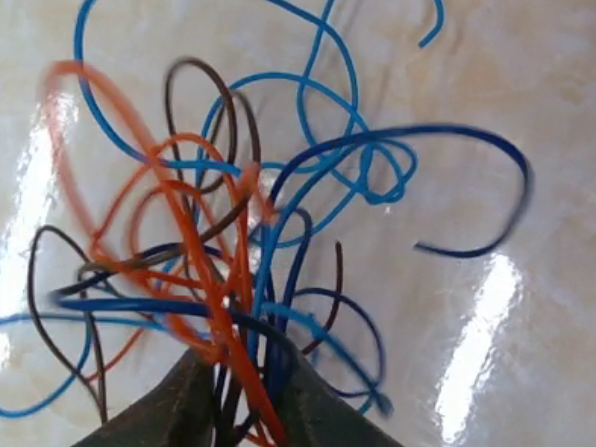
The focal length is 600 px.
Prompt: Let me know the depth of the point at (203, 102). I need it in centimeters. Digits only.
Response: 20.2

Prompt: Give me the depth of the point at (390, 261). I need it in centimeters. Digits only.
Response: 19.7

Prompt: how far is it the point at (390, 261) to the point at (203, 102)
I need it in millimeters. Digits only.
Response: 82

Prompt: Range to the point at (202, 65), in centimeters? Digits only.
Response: 20.2

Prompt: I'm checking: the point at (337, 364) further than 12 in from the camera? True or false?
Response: false

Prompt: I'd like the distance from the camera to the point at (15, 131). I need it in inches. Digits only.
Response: 8.2

